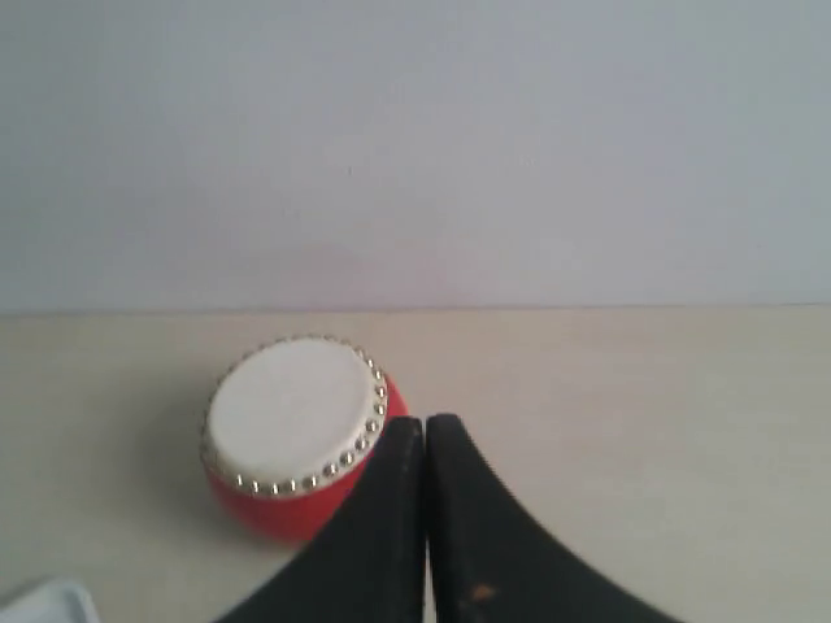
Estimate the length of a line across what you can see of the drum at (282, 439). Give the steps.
True size ~ 12.7 cm
Endpoints: (231, 512), (350, 344)
Size in the image = sqrt((350 - 231)**2 + (512 - 344)**2) = 206 px
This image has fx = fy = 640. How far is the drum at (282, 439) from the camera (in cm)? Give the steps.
Distance = focal length * true size / size in the image = 640 * 12.7 / 206 = 39.5 cm
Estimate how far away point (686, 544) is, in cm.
41.4
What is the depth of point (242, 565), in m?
0.44
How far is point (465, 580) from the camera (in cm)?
6.8
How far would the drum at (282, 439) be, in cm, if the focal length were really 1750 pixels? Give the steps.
Distance = focal length * true size / size in the image = 1750 * 12.7 / 206 = 107.9 cm
